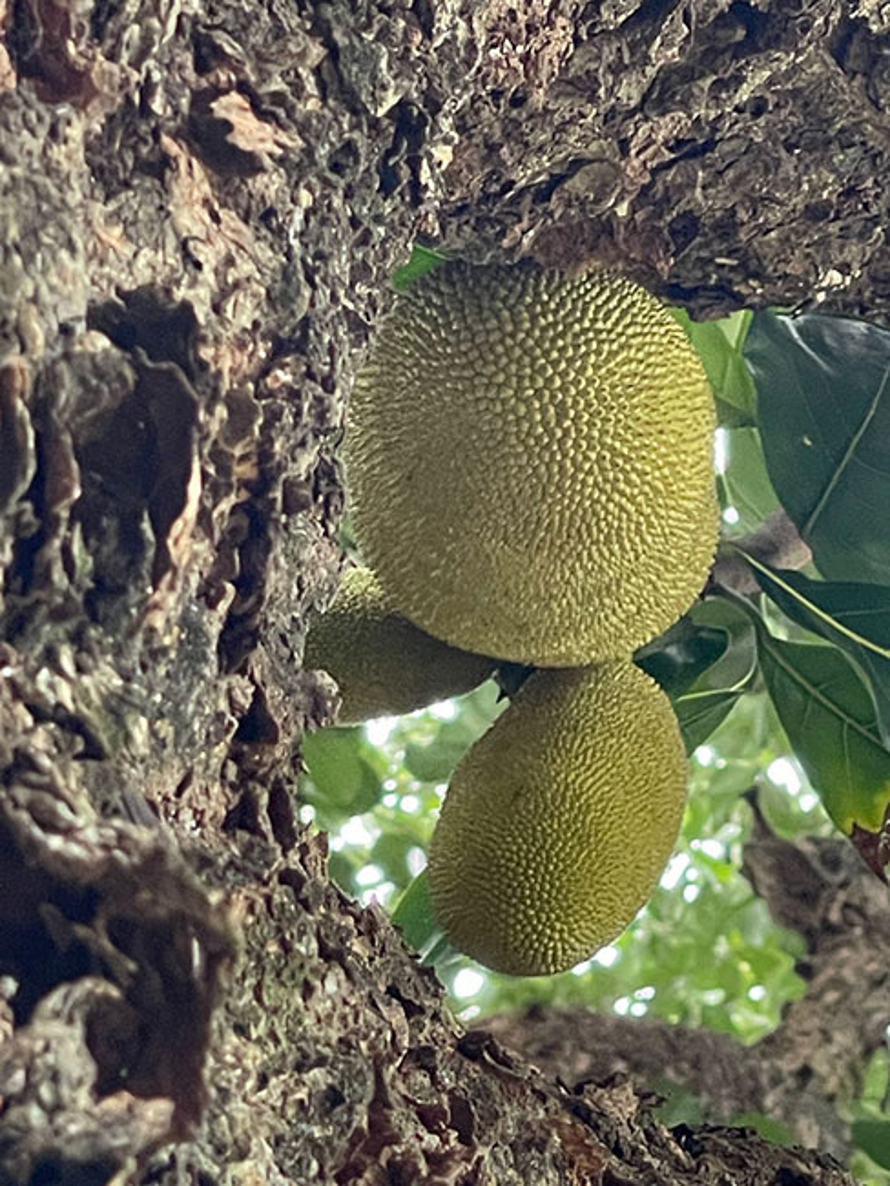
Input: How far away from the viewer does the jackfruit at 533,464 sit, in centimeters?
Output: about 145 centimetres
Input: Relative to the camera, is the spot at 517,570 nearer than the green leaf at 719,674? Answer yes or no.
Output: yes
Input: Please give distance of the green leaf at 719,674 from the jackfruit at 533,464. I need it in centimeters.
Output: about 53 centimetres
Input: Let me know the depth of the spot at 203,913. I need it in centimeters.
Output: about 98 centimetres
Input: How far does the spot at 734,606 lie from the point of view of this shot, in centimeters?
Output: about 186 centimetres
